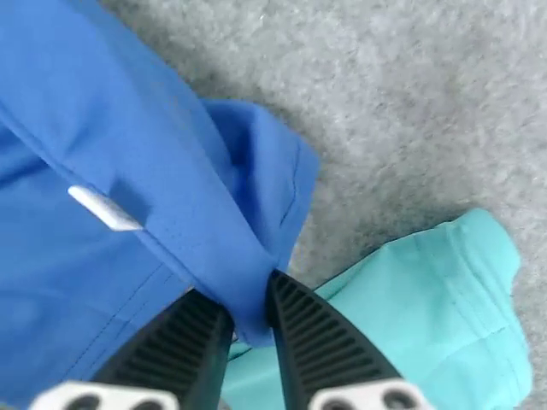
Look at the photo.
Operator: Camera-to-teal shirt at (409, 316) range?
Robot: 0.21 m
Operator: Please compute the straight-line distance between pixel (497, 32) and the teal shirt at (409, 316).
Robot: 0.16 m
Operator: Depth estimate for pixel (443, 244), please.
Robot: 0.20 m
